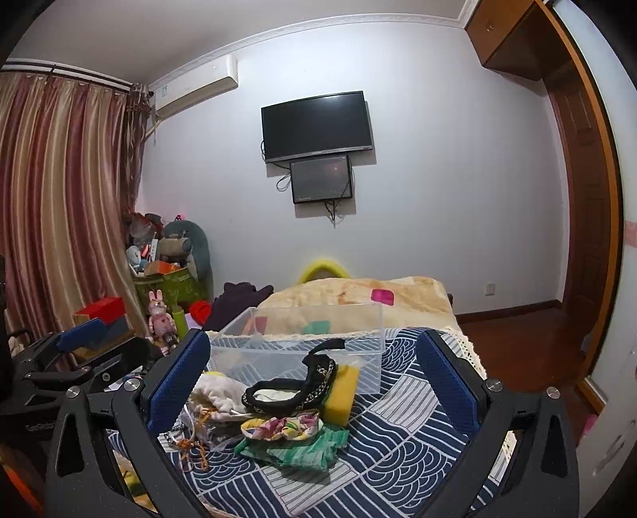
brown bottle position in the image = not in view
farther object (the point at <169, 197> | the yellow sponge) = the point at <169, 197>
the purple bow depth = not visible
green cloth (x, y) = <302, 448>
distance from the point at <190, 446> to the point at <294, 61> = 2.11 m
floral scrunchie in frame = yes
